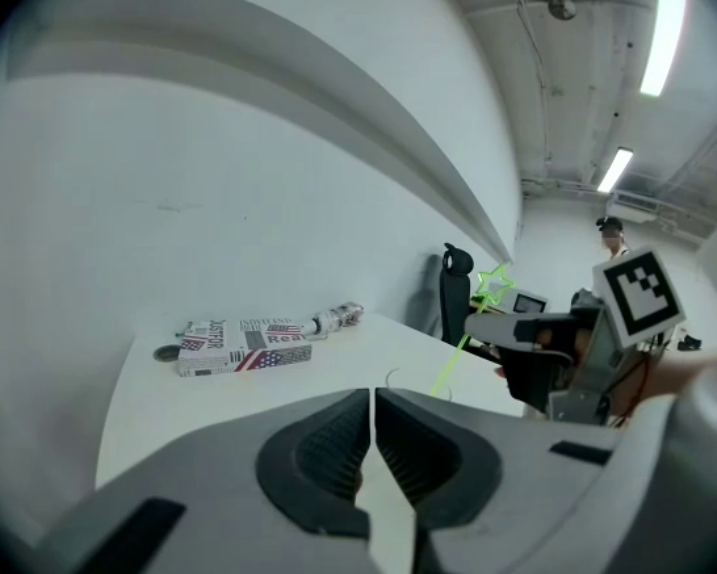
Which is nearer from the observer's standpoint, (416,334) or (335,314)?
(335,314)

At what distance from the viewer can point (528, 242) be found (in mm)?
3398

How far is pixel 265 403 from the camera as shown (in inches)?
10.71

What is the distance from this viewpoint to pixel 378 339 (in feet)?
1.90

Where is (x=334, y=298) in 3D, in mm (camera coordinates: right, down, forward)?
(-86, 42, 695)

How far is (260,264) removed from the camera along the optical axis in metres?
0.50

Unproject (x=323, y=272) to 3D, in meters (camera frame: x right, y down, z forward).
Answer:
(-0.114, -0.047, 0.644)

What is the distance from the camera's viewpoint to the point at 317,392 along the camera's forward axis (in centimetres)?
32.3

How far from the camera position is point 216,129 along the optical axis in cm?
34.1

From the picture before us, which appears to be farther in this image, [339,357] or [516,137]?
[516,137]

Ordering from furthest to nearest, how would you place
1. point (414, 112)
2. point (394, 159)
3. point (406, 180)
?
point (406, 180) → point (394, 159) → point (414, 112)

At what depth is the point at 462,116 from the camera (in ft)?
2.61

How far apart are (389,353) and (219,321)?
434mm

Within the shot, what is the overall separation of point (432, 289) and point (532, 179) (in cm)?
389.2

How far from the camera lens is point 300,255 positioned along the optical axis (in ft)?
1.88

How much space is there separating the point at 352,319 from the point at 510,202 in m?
2.78

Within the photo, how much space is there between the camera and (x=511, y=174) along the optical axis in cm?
199.9

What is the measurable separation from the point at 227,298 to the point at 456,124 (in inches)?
47.32

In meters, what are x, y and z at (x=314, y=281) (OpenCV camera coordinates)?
(-0.140, -0.017, 0.625)

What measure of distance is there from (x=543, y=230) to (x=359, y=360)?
4.95m

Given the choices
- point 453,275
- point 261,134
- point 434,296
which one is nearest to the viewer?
point 261,134

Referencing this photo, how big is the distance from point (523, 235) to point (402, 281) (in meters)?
4.35

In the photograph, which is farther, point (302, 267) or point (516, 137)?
point (516, 137)
